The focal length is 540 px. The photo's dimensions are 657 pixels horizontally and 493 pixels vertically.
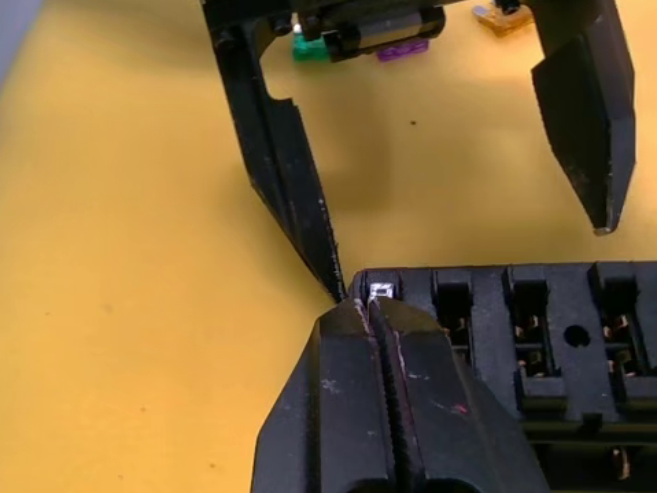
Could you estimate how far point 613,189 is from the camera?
0.133m

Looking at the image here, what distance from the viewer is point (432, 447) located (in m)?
0.060

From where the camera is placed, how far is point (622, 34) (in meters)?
0.131

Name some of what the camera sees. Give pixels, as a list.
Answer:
- small grey fuse (381,292)

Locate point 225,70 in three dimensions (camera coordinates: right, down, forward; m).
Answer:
(-0.026, -0.044, 0.136)

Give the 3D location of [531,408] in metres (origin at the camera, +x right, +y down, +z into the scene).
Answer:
(0.039, 0.031, 0.102)

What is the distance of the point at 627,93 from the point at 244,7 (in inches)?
3.72

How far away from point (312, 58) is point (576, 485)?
0.160 m

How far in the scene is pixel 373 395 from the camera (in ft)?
0.218

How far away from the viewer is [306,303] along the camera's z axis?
0.484 ft

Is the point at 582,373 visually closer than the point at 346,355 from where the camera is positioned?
No

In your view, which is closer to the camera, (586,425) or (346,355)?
(346,355)

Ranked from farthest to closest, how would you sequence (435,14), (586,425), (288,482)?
(435,14) > (586,425) > (288,482)

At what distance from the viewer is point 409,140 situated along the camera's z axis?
7.01 inches

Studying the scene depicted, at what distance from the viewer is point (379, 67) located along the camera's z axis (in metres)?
0.197

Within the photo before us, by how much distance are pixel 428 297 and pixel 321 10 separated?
0.081m

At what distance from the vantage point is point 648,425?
0.331 feet

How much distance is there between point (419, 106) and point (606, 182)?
0.239 ft
